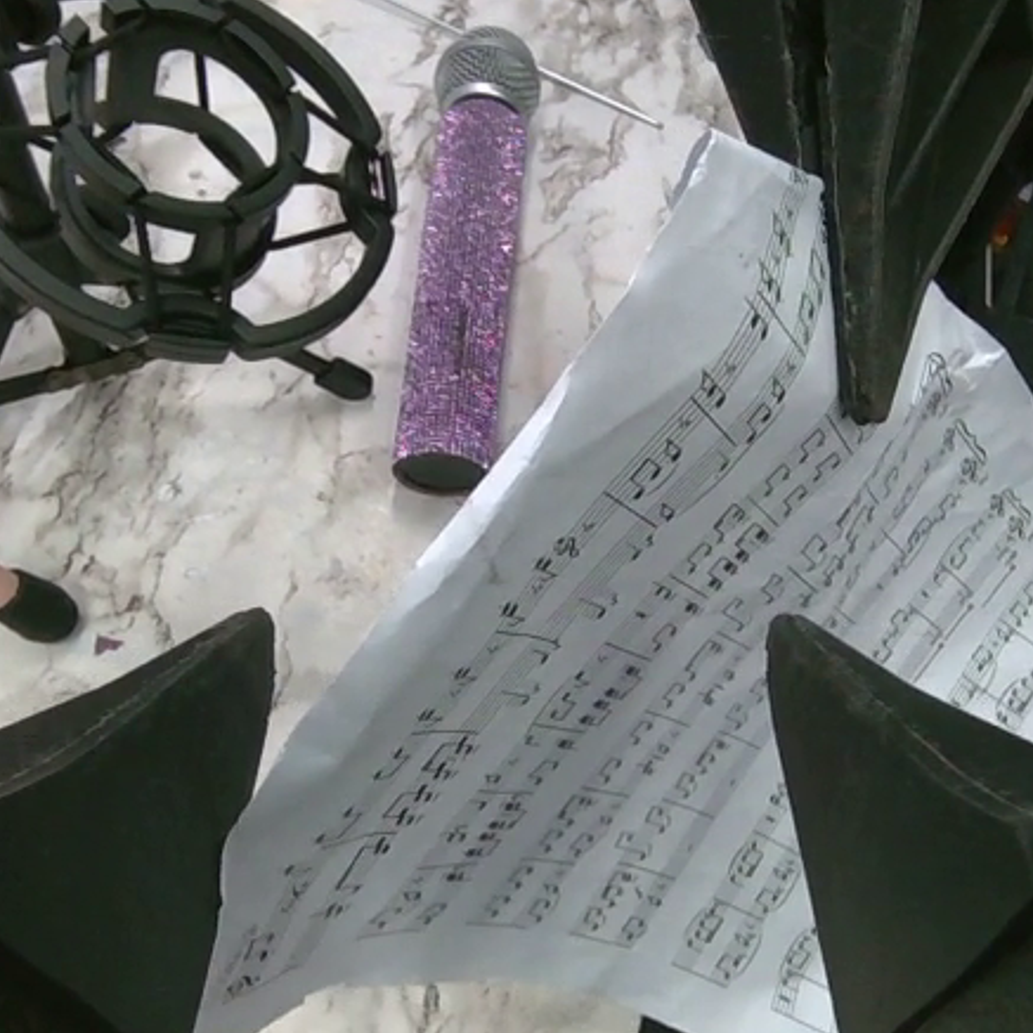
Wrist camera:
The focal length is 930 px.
The true width of the purple microphone is 39 millimeters.
The 3D distance between the purple microphone @ column 488, row 72 and the page @ column 719, row 514 comes to 336 millimeters.
Looking through the camera, the page is about 164 millimeters away.
